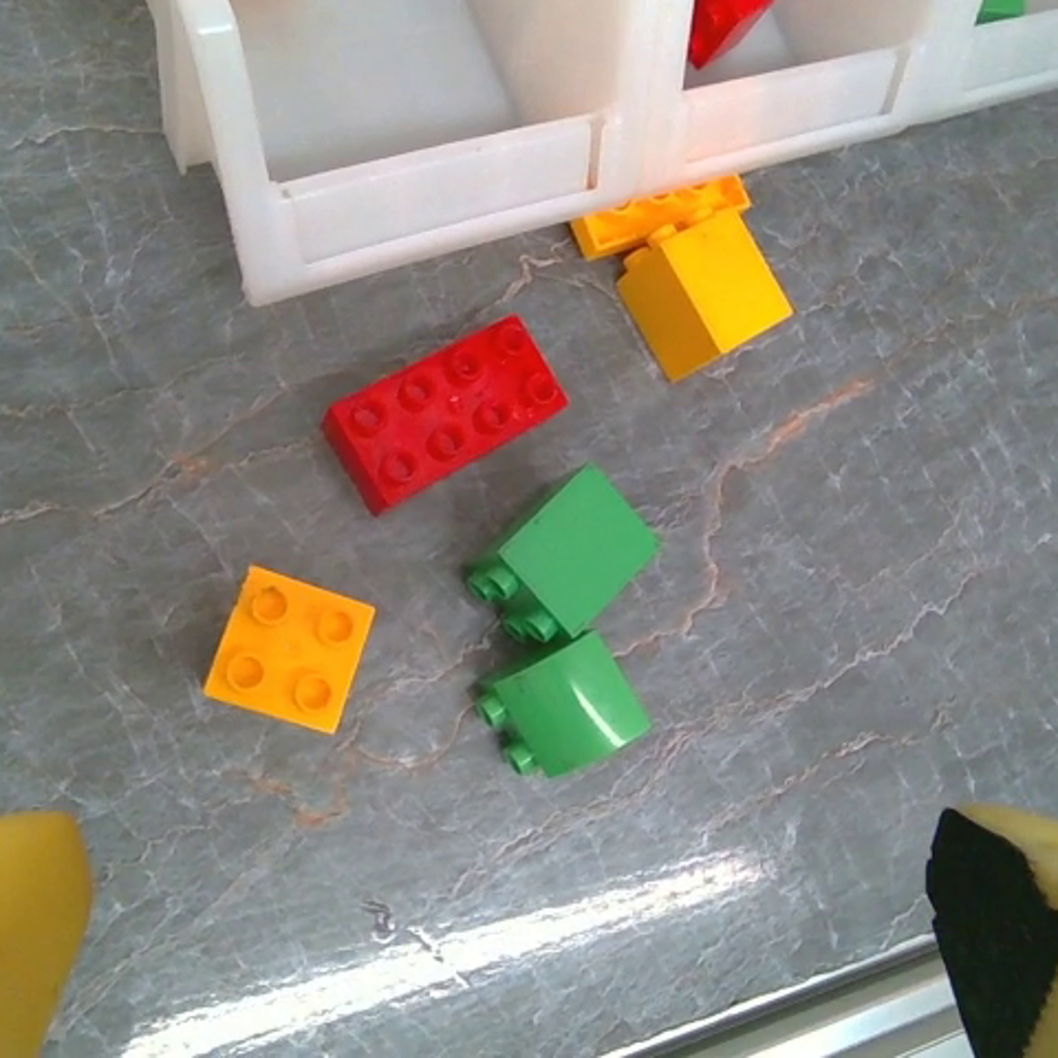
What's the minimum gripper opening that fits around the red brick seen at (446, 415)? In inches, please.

1.2

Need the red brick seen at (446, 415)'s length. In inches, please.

2.6

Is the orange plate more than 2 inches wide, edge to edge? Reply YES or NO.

NO

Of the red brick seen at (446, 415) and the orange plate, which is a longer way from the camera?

red brick

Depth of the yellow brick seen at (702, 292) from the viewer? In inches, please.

10.3

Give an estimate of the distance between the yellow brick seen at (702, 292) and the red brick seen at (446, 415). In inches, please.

3.4

